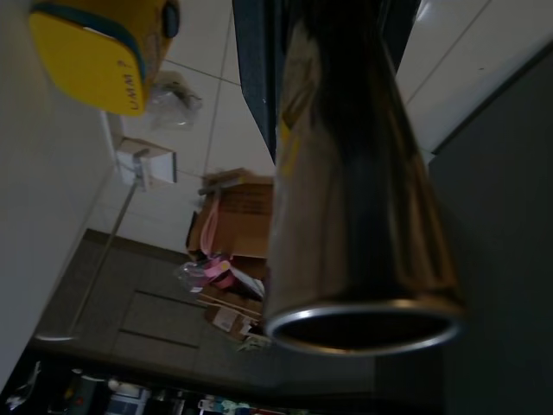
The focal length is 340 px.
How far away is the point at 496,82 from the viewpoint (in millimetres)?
865

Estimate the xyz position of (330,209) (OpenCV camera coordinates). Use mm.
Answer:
(9, -1, 58)

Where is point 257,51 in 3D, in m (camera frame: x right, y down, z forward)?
(-0.004, -0.034, 0.071)

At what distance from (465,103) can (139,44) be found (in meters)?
0.834

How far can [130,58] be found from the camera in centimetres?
67.7

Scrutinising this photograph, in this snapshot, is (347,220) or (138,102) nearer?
(347,220)

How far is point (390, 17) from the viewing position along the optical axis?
73mm

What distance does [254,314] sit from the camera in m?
1.318

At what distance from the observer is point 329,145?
6.4 cm

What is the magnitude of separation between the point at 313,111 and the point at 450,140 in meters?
1.082

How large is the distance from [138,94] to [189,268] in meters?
0.814

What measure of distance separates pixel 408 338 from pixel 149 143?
4.428 ft

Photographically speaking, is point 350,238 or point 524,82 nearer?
point 350,238

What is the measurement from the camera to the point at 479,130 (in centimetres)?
89.0

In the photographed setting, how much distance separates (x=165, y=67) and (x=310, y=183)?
106.9 cm

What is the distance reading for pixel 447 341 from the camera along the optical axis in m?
0.061

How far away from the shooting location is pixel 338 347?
6.8cm

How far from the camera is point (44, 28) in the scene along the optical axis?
660 millimetres

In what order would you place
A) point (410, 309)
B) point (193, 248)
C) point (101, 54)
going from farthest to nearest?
1. point (193, 248)
2. point (101, 54)
3. point (410, 309)

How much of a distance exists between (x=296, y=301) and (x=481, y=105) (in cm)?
107.5

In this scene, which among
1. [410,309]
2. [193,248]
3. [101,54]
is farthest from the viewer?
[193,248]

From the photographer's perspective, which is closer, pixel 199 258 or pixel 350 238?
pixel 350 238

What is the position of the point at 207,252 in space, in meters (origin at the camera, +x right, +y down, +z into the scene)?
(-0.247, 0.144, 1.250)
